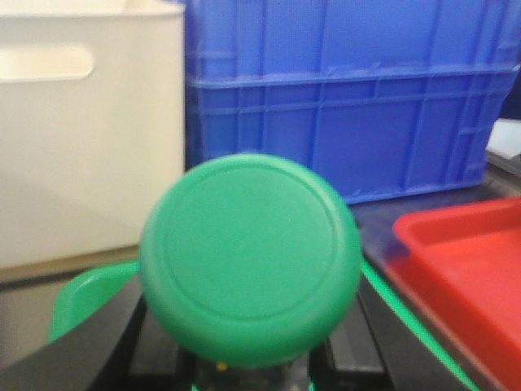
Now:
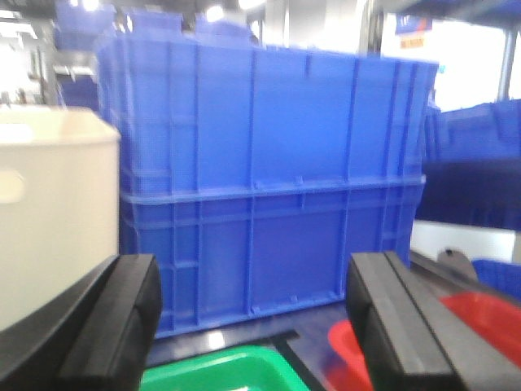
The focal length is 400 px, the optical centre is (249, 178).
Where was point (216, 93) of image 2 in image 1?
out of view
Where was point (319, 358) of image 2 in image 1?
[381, 247]
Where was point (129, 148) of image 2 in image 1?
[195, 27]
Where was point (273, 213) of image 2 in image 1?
[342, 102]
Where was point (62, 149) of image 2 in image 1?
[127, 23]
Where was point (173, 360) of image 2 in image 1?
hidden
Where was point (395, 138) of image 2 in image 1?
[491, 18]
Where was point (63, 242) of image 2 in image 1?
[134, 123]
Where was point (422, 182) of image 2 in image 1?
[516, 69]
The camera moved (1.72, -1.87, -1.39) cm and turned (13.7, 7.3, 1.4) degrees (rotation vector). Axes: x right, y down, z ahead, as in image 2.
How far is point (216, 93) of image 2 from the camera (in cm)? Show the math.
In image 1: out of view, so can't triangulate
Depth ≈ 42.7 cm
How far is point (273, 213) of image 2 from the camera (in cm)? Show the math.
In image 1: (342, 102)
Lens distortion: small
With the camera's turn undone = (342, 102) rotated by (-13.7, -7.3, -1.4) degrees = (288, 198)
Disparity in x = 288 - 273 = 15 px
Pixels from centre = 288 - 249 = 39 px
Depth = (focal length × move right - pixels from centre × move ahead) / disparity = (400 × 1.72 - 39 × (-1.39)) / 15 = (688 - (-54.21)) / 15 = 742.21 / 15 = 49.5 cm
